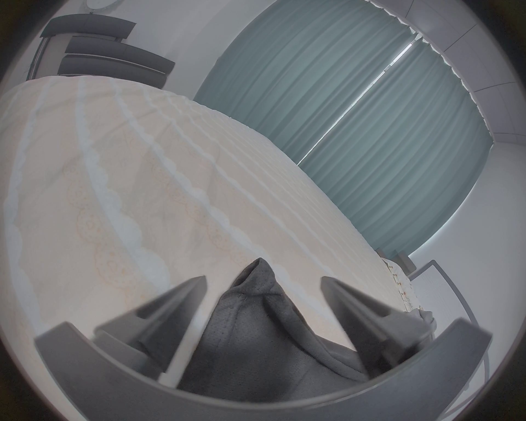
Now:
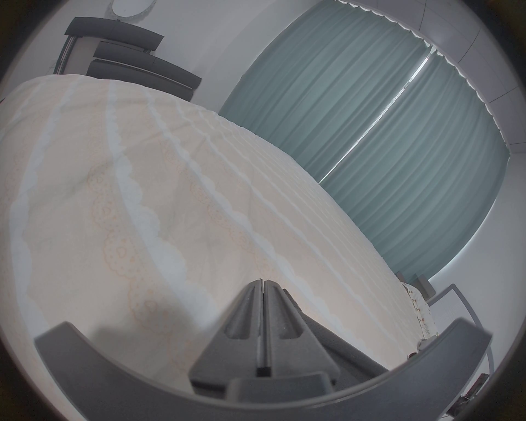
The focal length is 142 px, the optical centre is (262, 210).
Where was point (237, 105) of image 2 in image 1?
[213, 87]
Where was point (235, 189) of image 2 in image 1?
[196, 168]
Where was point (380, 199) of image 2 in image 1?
[358, 178]
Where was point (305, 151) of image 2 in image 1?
[282, 132]
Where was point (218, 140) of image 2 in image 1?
[185, 124]
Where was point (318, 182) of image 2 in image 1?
[296, 163]
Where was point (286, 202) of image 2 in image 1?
[252, 180]
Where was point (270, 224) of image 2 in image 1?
[230, 200]
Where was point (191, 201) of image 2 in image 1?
[151, 181]
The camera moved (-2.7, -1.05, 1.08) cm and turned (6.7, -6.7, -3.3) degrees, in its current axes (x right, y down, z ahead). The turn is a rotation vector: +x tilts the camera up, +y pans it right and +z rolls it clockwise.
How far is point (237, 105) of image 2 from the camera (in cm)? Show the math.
Match in image 1: (213, 87)
Lens distortion: too large to triangulate
Estimated depth ≈ 160.6 cm
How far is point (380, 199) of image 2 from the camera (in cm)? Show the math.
Match in image 1: (358, 178)
Lens distortion: too large to triangulate
Estimated depth ≈ 110.2 cm
